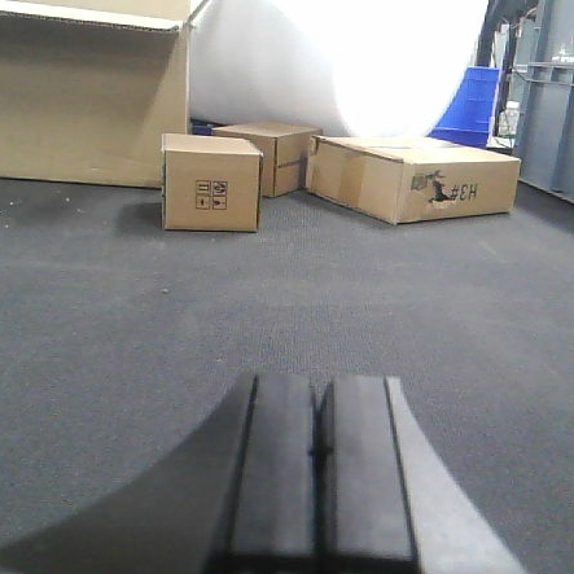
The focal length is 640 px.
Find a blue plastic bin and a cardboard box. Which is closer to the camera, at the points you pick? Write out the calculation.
Blue plastic bin: pixel (465, 122), depth ~ 148.3 cm
Cardboard box: pixel (395, 180), depth ~ 86.6 cm
Compare the depths: 86.6 < 148.3
Answer: cardboard box
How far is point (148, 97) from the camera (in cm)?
92.2
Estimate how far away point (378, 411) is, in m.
0.102
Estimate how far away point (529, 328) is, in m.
0.565
